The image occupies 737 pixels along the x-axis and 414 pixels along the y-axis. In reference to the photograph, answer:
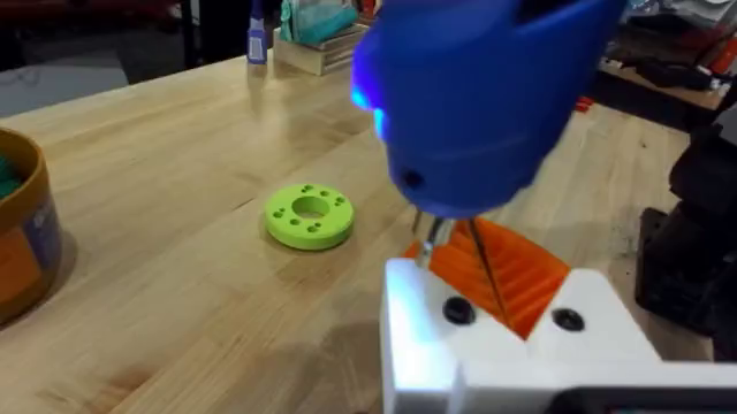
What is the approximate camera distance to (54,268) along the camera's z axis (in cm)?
31.7

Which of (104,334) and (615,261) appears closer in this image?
(104,334)

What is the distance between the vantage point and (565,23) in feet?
0.223

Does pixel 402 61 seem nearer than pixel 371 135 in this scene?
Yes

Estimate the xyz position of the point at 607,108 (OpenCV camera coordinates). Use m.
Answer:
(0.500, -0.212, 0.866)

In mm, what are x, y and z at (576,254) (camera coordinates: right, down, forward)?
(233, 48, 464)

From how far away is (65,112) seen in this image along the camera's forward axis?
53.0cm

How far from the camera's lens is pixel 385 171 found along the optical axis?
0.536m

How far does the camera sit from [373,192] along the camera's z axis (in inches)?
19.48

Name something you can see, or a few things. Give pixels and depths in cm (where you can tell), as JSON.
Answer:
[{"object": "white holder", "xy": [506, 344]}, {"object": "orange bucket", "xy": [23, 224], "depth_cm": 27.1}]

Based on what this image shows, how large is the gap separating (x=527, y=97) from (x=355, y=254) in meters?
0.341

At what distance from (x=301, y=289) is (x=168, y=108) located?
0.372 metres

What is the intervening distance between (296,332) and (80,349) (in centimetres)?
14.8

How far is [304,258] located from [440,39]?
0.337 metres

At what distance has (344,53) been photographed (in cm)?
82.2

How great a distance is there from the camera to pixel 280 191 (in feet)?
1.428

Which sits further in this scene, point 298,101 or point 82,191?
point 298,101

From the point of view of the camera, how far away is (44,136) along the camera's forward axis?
0.482m
